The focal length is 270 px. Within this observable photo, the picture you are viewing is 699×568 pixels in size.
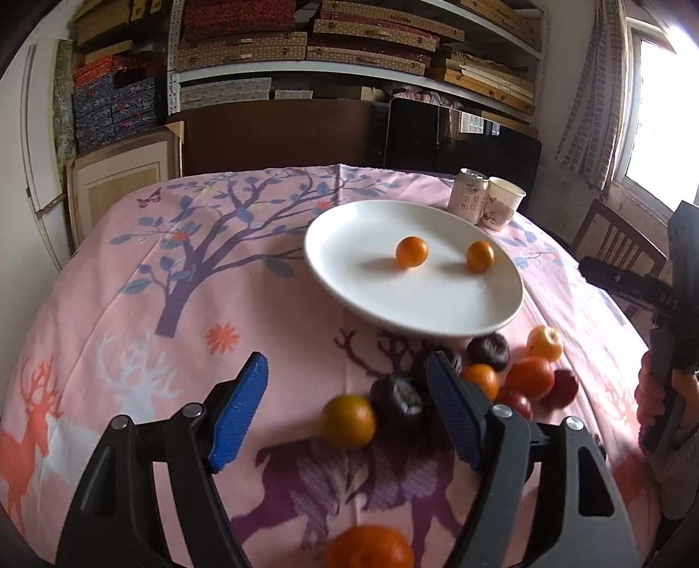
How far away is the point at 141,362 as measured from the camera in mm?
176

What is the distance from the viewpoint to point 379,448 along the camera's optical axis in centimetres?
16.1

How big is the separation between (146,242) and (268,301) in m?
0.230

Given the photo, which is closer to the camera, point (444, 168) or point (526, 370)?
point (526, 370)

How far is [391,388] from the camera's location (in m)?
0.164

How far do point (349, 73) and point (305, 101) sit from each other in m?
0.227

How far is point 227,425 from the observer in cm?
7.1

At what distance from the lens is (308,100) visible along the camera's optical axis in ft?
3.010

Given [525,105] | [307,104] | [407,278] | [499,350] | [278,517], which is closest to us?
[278,517]

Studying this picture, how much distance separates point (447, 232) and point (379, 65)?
0.995m

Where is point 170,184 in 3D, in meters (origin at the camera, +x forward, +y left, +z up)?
(0.449, 0.371, 0.209)

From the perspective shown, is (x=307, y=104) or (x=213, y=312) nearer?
(x=213, y=312)

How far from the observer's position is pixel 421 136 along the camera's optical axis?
1.026 metres

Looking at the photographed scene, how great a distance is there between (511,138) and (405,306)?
138.7cm

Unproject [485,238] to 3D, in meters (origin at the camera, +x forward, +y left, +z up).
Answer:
(0.347, -0.192, 0.065)

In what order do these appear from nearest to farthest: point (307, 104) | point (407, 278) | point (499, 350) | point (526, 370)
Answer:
point (526, 370), point (499, 350), point (407, 278), point (307, 104)

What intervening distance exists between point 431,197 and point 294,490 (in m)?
0.529

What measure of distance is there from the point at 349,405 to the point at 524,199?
165.8cm

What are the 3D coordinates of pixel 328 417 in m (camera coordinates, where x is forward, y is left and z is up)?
(0.147, 0.012, -0.079)

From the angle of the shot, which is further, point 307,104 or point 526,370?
point 307,104

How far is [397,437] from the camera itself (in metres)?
0.168

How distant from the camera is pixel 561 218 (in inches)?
46.66

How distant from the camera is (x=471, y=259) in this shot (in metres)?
0.316
